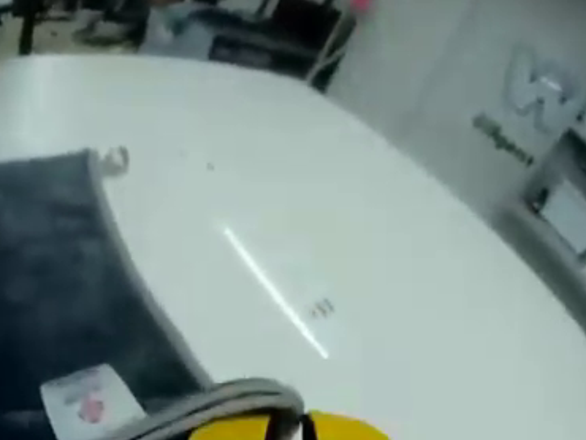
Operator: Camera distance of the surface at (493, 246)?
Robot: ~0.57 metres
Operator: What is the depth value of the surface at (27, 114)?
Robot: ~0.31 metres
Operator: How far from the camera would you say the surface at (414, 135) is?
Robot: ~2.35 metres
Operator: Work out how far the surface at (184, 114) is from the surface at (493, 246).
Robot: ~0.59 metres
